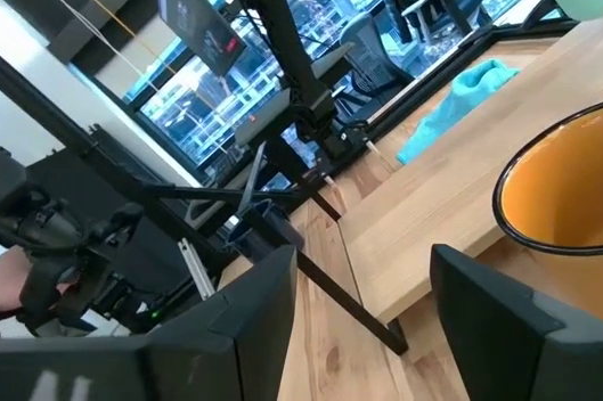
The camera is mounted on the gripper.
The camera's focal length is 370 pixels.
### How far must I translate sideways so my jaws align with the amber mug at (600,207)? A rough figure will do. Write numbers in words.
Right sixteen centimetres

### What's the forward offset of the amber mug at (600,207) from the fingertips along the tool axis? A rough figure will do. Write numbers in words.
Twelve centimetres

